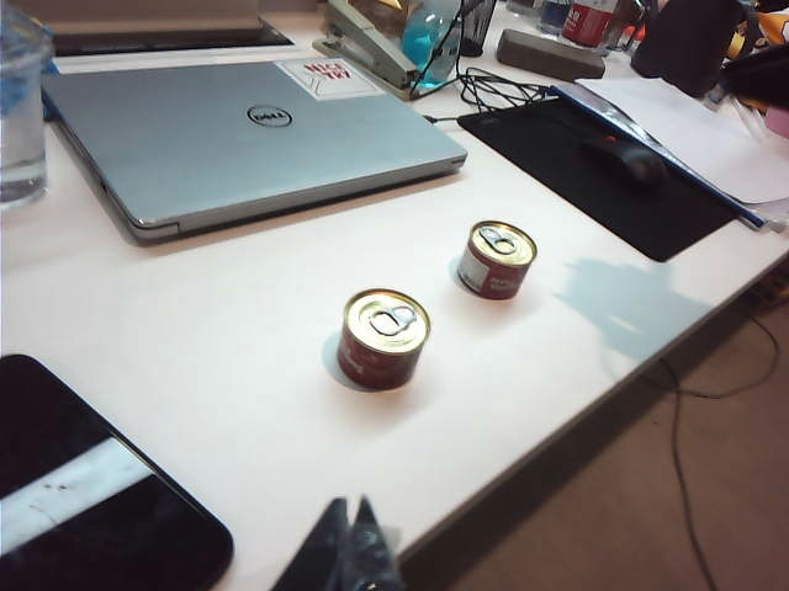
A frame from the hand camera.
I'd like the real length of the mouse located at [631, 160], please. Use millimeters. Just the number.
99
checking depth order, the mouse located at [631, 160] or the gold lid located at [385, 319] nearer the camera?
gold lid
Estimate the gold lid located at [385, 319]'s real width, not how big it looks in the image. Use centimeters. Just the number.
5.3
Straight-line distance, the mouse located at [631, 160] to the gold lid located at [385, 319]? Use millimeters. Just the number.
419
